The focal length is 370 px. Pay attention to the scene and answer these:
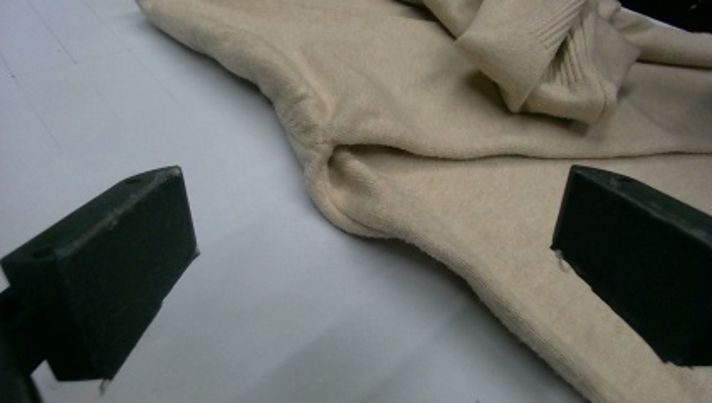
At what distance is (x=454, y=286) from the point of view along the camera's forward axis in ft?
0.512

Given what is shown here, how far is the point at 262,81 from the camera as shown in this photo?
19.5cm

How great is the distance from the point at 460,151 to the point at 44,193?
196 mm

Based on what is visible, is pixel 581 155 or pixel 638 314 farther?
pixel 581 155

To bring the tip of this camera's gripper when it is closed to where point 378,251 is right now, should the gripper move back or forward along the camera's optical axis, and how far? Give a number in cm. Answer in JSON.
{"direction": "forward", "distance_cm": 5.5}

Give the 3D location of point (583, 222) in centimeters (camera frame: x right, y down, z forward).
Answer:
(5.0, 0.5, 7.9)

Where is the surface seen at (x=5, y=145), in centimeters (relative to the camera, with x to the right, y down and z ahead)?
(-16.5, -2.7, 17.0)

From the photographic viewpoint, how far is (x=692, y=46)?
293mm

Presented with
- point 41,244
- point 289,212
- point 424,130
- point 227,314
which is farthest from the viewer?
point 424,130

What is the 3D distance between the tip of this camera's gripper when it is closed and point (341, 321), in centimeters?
6.1

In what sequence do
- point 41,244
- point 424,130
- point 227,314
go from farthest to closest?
point 424,130
point 227,314
point 41,244

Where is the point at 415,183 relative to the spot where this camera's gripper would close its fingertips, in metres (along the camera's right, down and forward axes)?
(0.025, -0.004, 0.075)

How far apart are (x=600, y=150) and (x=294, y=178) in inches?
7.04

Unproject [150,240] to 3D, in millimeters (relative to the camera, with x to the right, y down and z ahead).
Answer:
(-40, 8, 70)

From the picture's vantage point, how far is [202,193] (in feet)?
0.553

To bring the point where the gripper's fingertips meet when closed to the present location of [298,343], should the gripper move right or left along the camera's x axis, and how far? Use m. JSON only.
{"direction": "left", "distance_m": 0.026}

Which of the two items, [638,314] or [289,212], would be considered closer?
[638,314]

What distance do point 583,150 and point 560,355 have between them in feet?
0.435

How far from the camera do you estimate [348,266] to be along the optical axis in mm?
155

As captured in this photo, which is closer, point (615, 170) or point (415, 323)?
point (415, 323)

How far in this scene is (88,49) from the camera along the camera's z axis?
0.747 feet

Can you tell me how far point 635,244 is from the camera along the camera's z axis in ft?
0.223

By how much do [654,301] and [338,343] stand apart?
0.098 metres

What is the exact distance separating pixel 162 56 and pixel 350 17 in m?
0.139

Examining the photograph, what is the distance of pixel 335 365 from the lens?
0.423ft

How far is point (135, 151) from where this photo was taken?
179mm

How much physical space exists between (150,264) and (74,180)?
0.424 ft
